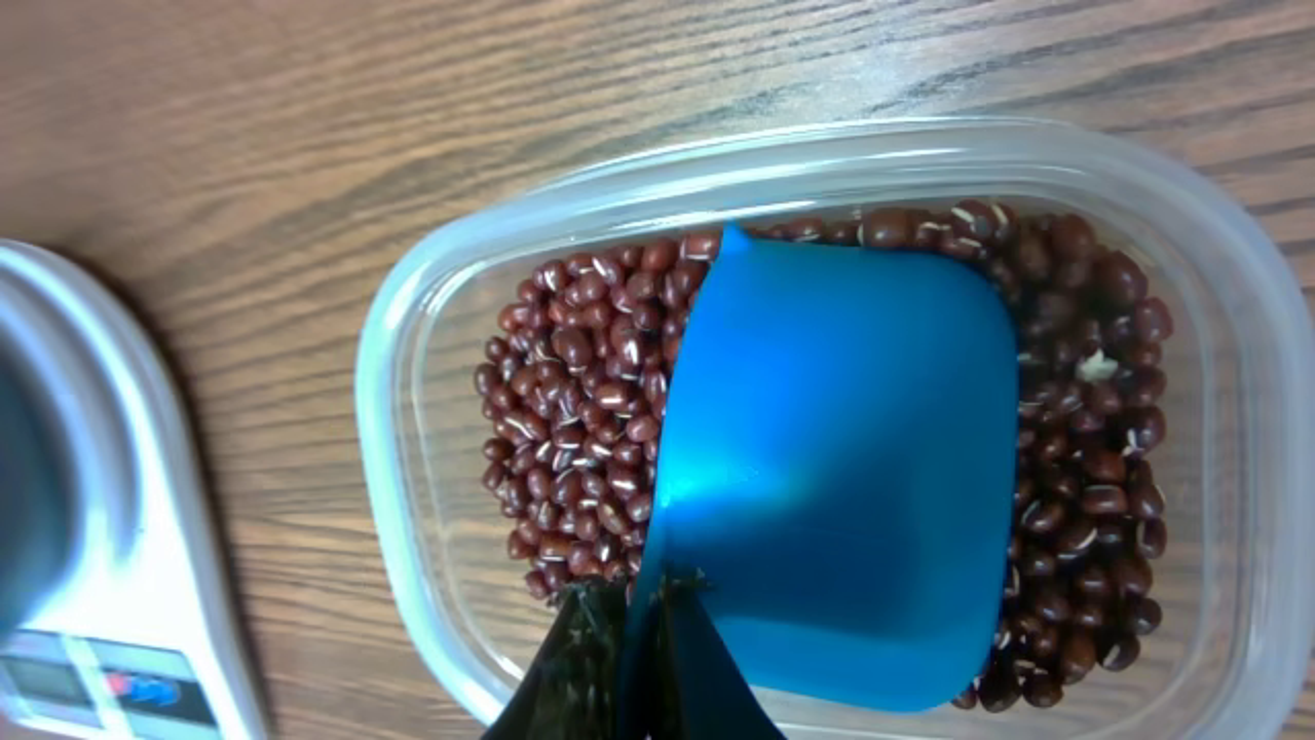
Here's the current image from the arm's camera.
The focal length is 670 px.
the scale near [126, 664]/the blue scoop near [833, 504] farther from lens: scale
